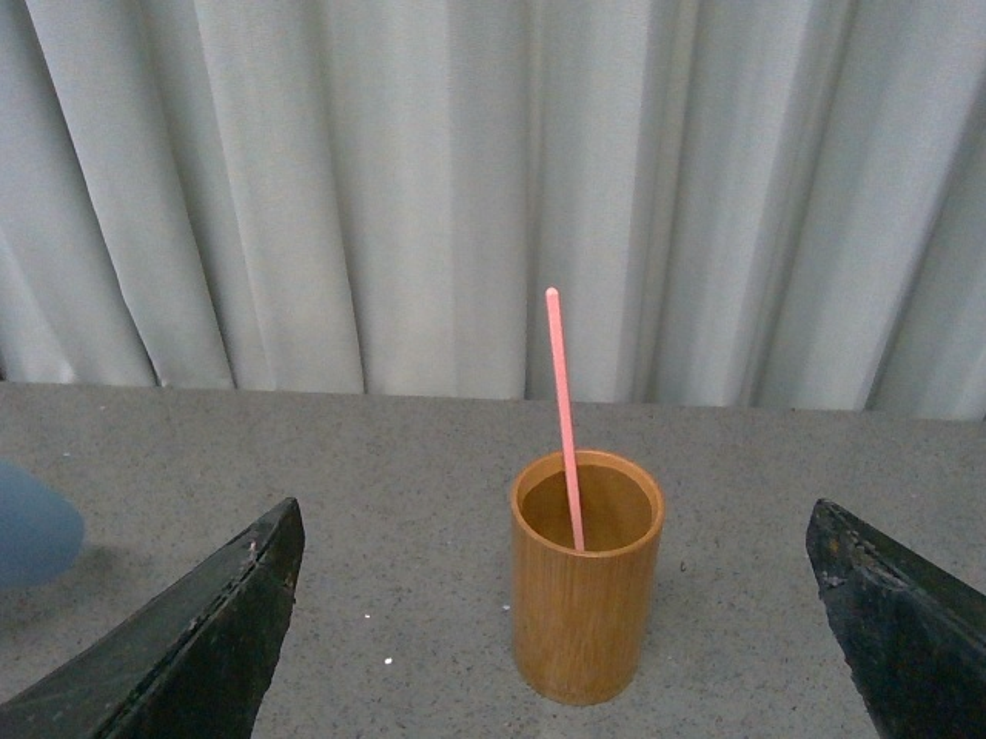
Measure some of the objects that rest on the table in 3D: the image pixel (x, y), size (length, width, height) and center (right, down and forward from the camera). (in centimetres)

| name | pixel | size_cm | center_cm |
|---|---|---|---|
| brown cup | [580, 618] | [7.7, 7.7, 12.8] | [5.0, 12.5, 35.6] |

